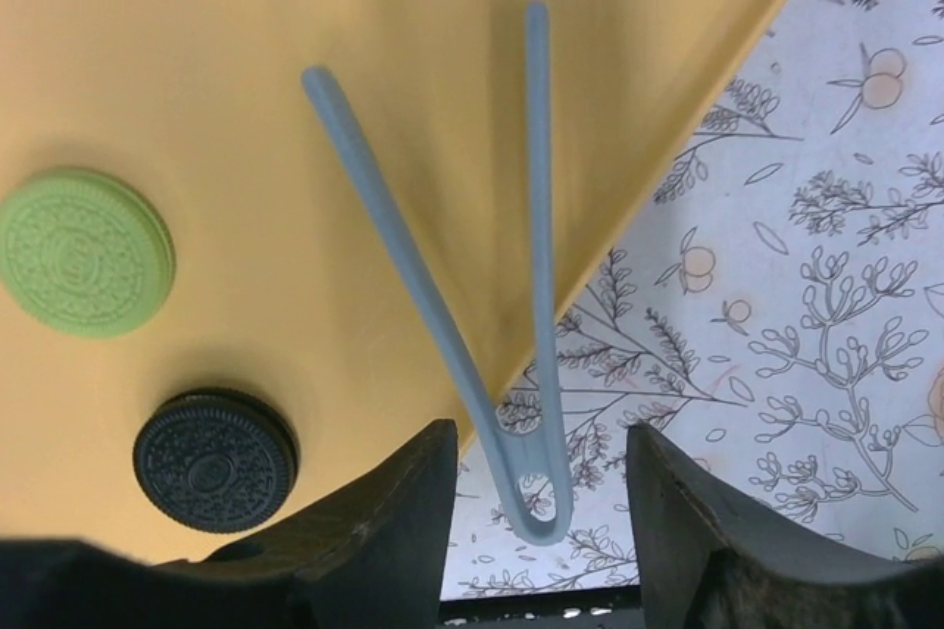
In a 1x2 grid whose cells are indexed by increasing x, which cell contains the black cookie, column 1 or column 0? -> column 0
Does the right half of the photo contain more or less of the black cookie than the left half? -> less
